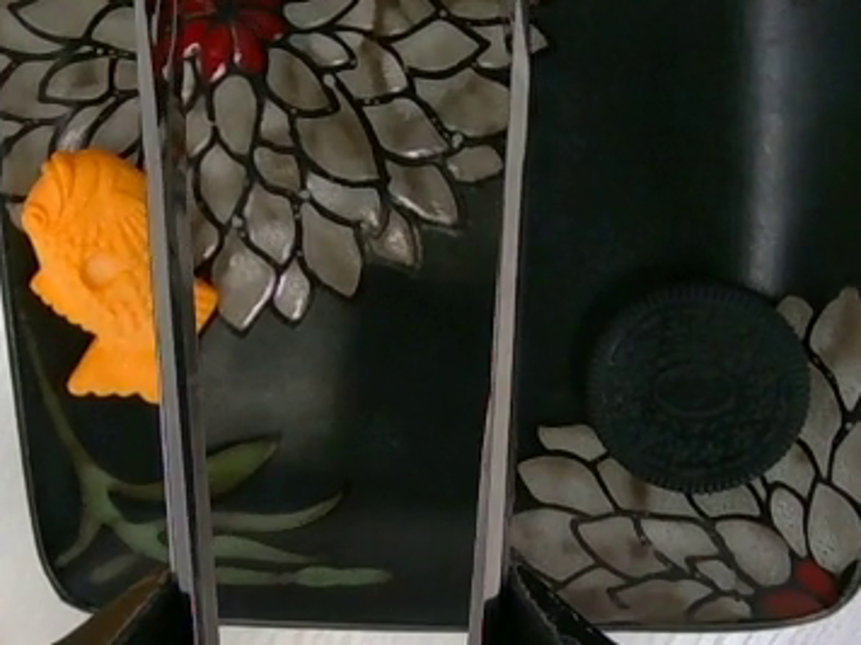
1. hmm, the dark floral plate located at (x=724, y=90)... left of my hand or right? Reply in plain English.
Relative to the end effector, the dark floral plate falls on the right.
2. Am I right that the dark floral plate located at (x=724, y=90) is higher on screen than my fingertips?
Yes.
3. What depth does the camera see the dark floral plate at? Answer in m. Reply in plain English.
From where the picture was taken, the dark floral plate is about 0.198 m away.
